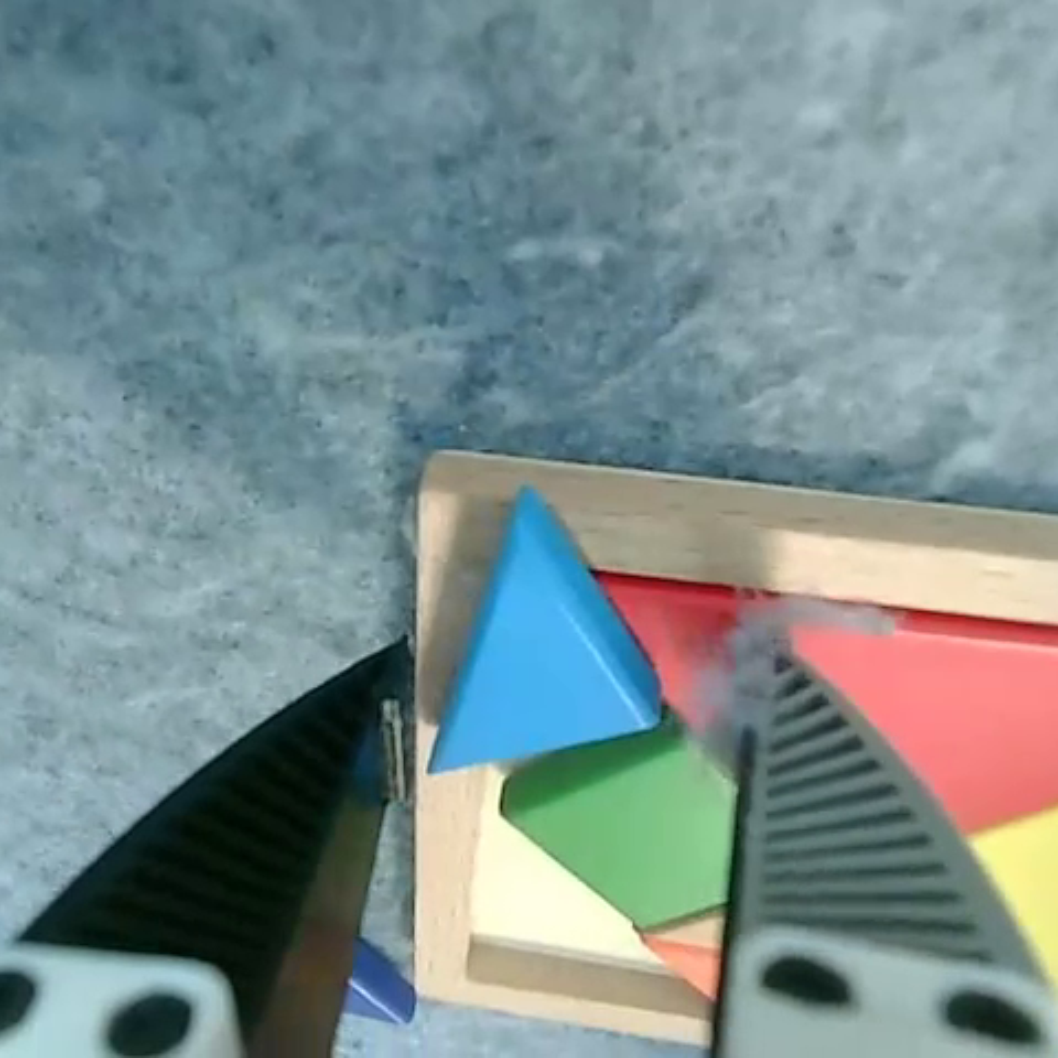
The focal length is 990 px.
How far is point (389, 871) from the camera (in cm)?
18.1
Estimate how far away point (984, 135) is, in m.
0.092
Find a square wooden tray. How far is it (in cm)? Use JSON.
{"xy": [516, 937], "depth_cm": 18.6}
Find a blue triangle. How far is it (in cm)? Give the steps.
Pixel: (556, 673)
Opposite edges: (475, 628), (659, 690)
Size in pixels = √((659 − 475)² + (690 − 628)²) = 194 px
Physical size ≈ 2.3 cm
Depth = focal length × physical size / size in pixels = 990 × 2.3 / 194 = 11.7 cm
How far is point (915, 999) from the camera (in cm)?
7.1
